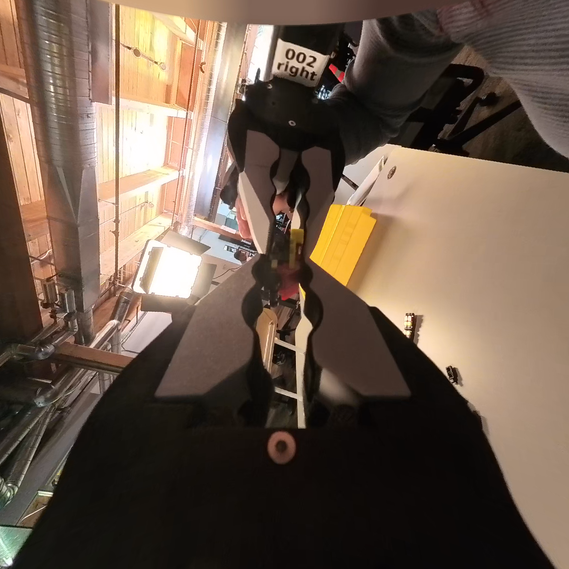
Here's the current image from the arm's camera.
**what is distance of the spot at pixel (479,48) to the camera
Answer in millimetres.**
Depth: 198 mm.

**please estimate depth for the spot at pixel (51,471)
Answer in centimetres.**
Approximately 286.0 cm.

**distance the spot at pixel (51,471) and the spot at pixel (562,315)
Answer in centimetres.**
About 456.0 cm.

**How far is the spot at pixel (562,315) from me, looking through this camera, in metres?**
Depth: 0.230 m.

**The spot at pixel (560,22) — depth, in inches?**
5.6 in or so.

